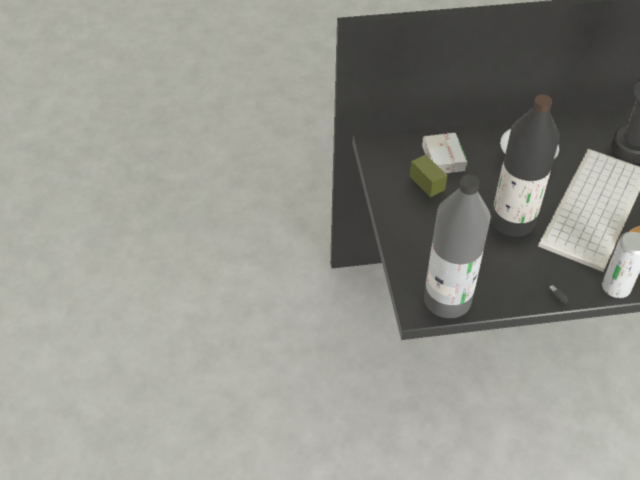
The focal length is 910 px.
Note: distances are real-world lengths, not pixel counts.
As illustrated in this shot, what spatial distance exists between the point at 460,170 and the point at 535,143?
30.7cm

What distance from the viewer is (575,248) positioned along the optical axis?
1755 mm

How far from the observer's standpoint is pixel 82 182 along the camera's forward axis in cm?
280.0

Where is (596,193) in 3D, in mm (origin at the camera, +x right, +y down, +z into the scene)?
(561, -94, 1850)

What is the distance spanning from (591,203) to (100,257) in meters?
1.412

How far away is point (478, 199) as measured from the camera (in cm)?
147.3

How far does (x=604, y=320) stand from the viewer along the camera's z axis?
2.479 m

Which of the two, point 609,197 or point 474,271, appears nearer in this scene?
point 474,271

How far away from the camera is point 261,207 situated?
8.986 feet

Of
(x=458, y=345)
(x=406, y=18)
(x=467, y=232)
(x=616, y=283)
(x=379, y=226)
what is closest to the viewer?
(x=467, y=232)

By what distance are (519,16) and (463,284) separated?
2.406ft

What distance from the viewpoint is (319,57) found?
320.8 centimetres

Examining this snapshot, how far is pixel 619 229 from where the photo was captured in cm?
178.7

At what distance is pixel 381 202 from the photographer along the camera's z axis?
1848 millimetres

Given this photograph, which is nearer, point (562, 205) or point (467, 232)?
point (467, 232)

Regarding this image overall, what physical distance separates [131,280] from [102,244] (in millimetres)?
166

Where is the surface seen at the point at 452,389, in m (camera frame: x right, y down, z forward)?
(0.339, 0.382, 2.333)
